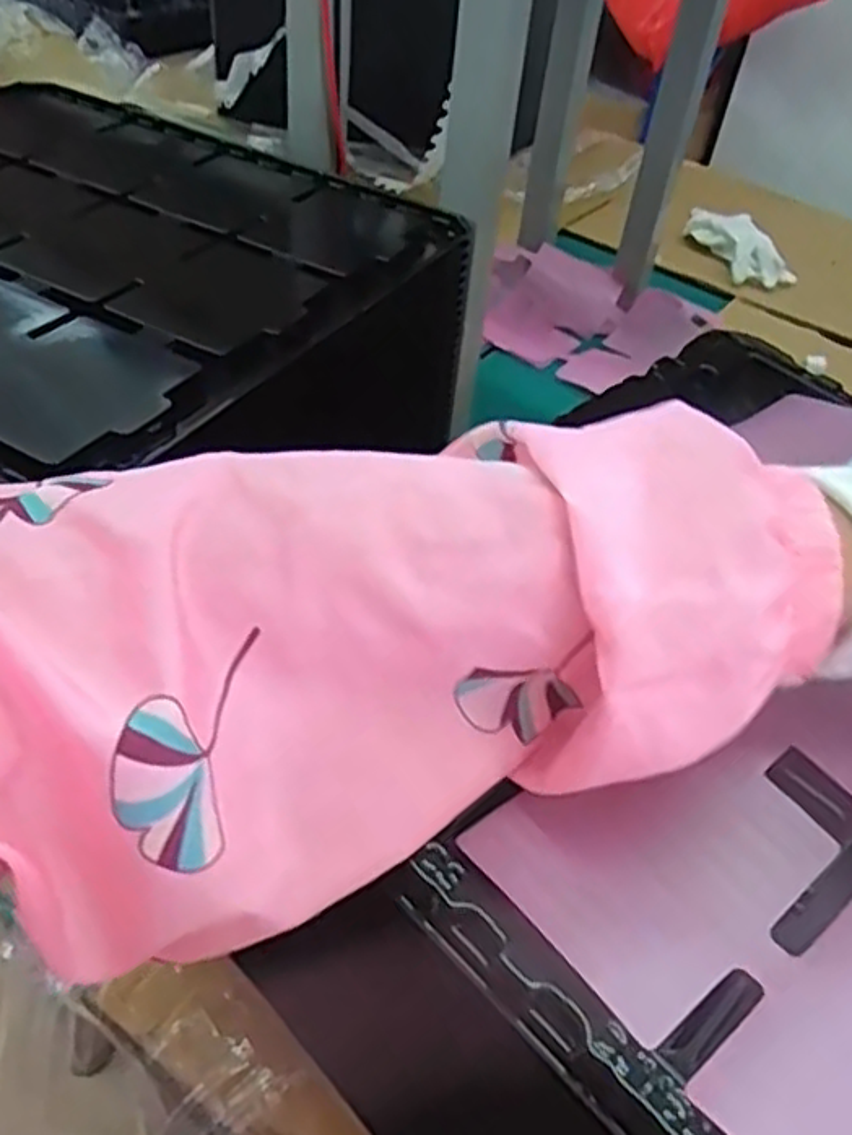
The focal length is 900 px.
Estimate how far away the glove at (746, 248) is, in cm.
103.4
